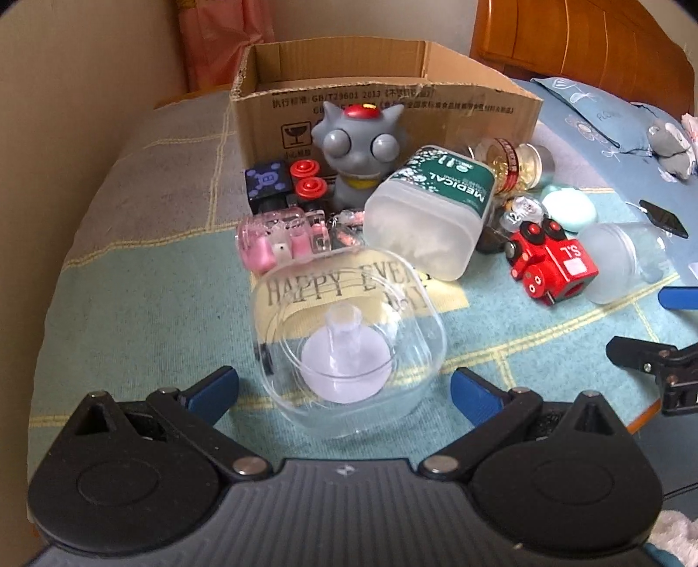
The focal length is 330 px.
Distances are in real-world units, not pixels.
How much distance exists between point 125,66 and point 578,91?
1.188m

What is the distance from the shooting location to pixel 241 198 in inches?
9.02

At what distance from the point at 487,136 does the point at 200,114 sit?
319mm

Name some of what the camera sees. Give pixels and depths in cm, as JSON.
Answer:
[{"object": "open cardboard box", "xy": [443, 116], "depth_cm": 20.9}, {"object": "knob", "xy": [345, 349], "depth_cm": 16.0}, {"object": "grey big-eyed toy", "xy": [362, 157], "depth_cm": 17.7}]

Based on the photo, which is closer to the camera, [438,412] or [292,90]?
[438,412]

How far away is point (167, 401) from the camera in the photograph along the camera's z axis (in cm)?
8.3

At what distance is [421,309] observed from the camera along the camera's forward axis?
175 millimetres

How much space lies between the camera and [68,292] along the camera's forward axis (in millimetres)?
176

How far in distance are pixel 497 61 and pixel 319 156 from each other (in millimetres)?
1027

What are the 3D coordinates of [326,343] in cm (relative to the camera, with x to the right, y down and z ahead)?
(-1.0, 2.5, 16.3)

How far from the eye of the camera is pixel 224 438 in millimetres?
69

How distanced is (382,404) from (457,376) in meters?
0.037

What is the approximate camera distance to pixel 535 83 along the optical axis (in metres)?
0.821

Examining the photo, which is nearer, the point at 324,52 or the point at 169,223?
the point at 169,223

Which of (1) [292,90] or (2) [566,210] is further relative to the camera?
(2) [566,210]

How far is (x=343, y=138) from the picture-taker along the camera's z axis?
6.80 inches

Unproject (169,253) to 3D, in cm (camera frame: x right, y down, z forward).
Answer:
(-11.9, -2.7, 19.7)

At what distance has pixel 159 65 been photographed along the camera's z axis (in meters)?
0.475
